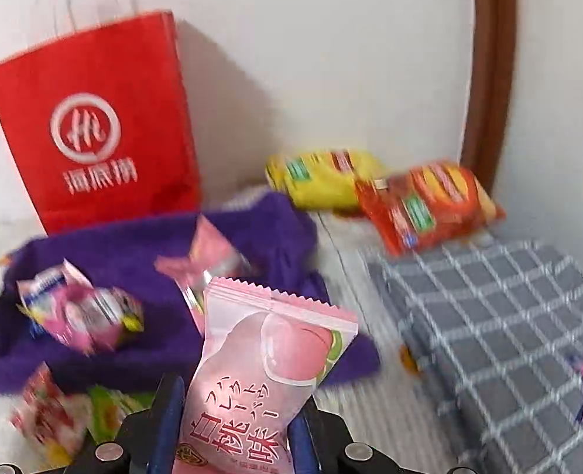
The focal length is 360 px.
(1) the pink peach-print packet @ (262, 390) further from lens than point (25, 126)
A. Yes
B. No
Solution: B. No
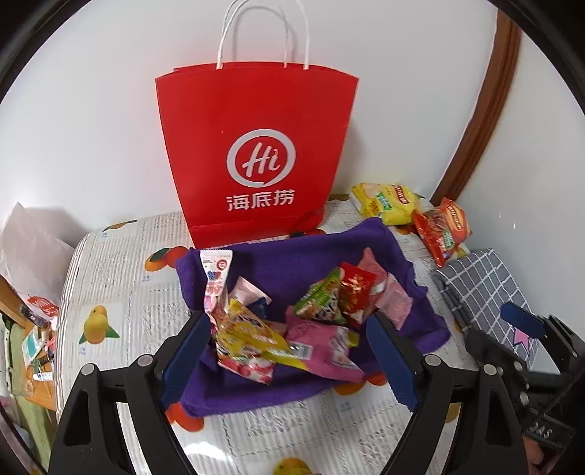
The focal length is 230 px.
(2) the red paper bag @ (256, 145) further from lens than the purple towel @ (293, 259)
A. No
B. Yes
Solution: A. No
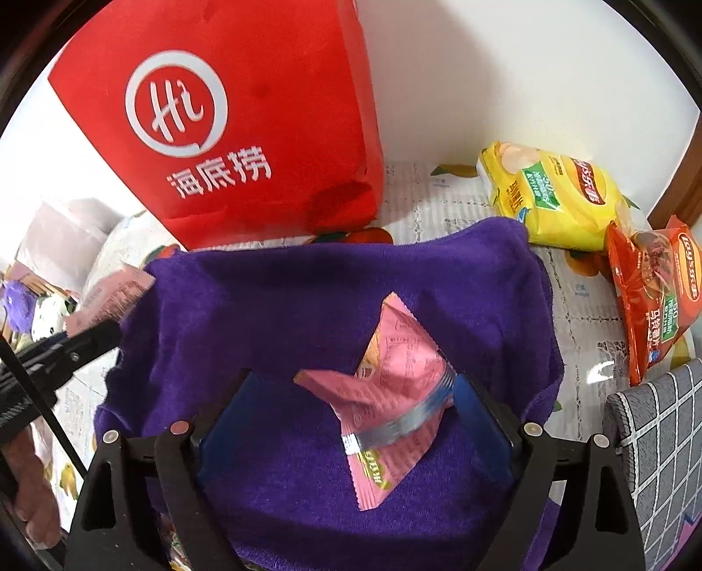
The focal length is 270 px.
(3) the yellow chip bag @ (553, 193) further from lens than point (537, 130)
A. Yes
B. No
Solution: B. No
